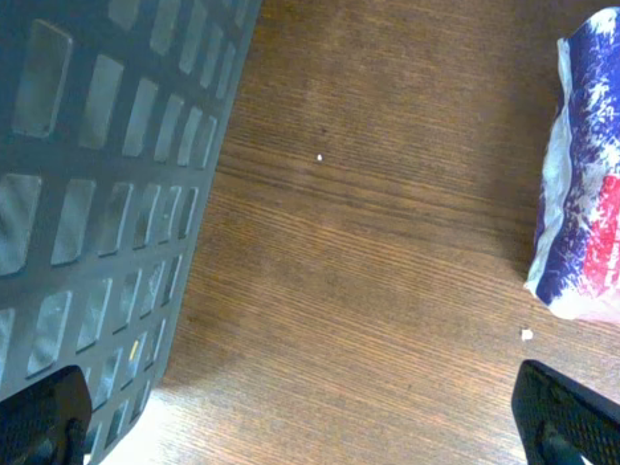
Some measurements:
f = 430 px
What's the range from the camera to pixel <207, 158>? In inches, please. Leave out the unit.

9.5

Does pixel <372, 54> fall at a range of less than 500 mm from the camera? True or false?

True

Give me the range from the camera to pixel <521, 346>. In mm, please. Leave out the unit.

239

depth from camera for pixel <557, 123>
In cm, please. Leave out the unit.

20.9

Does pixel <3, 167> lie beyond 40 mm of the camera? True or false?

True

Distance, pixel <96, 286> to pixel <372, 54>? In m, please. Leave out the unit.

0.194

